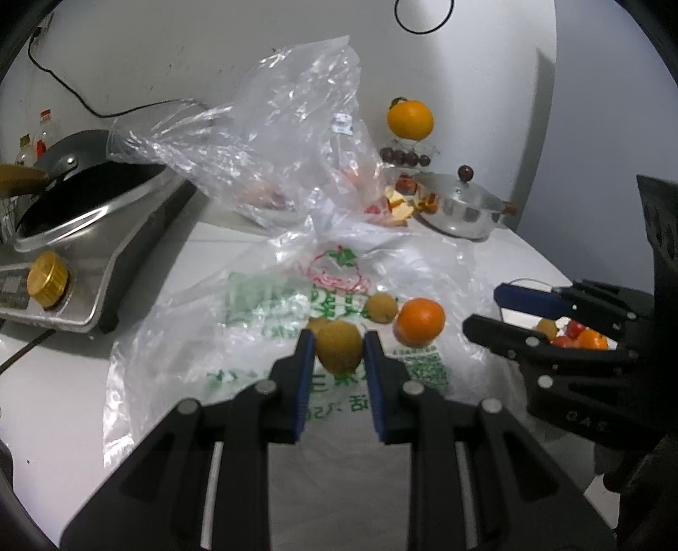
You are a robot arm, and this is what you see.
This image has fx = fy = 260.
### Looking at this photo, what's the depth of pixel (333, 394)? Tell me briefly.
From the lens, pixel (333, 394) is about 6.4 inches away.

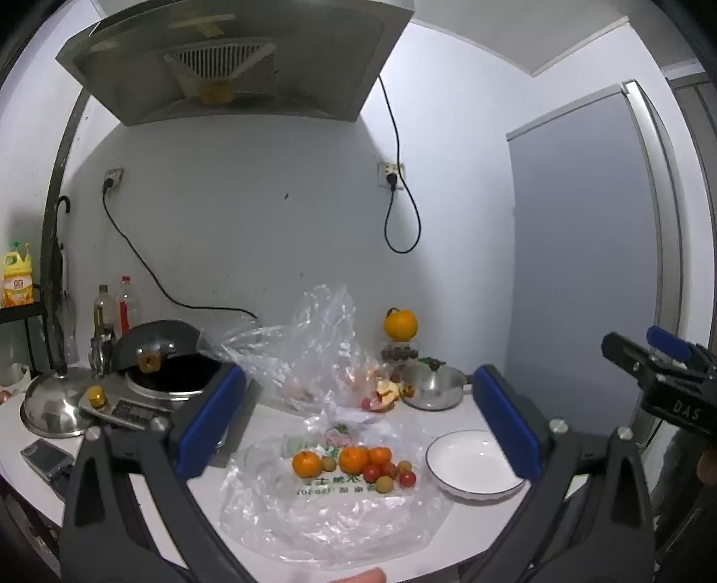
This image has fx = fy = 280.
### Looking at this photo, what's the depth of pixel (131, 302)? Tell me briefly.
From the lens, pixel (131, 302) is about 24.5 inches away.

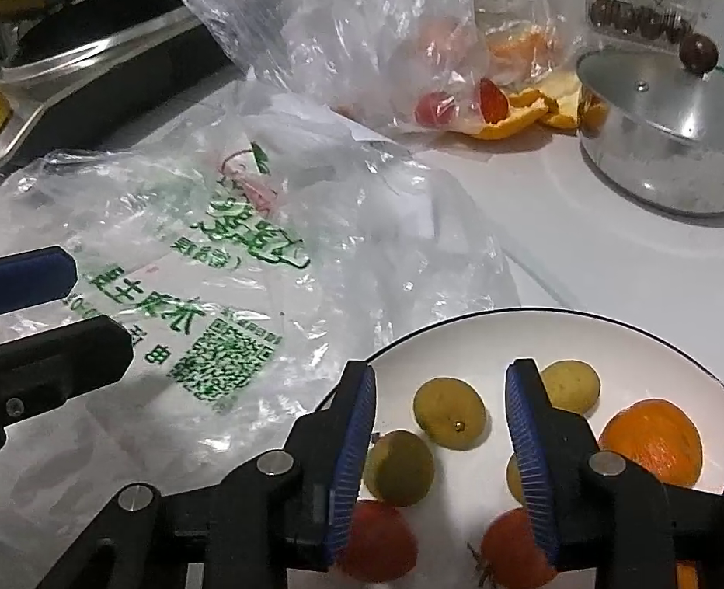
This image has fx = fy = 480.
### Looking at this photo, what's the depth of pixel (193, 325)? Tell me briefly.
From the lens, pixel (193, 325) is about 9.2 inches away.

